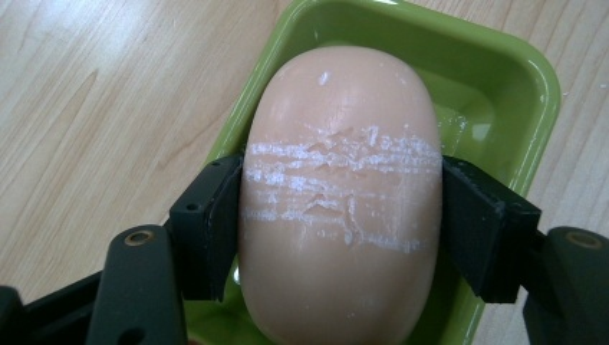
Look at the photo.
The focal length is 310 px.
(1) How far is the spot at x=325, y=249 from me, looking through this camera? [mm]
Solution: I'd estimate 74 mm.
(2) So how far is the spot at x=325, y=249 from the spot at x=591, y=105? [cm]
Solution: Approximately 12.9 cm.
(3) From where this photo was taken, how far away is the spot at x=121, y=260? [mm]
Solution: About 61 mm from the camera.
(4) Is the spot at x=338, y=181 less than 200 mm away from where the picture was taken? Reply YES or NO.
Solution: YES
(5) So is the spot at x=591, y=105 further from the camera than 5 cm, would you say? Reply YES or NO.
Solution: YES
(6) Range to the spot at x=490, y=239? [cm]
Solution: About 6.8 cm from the camera.
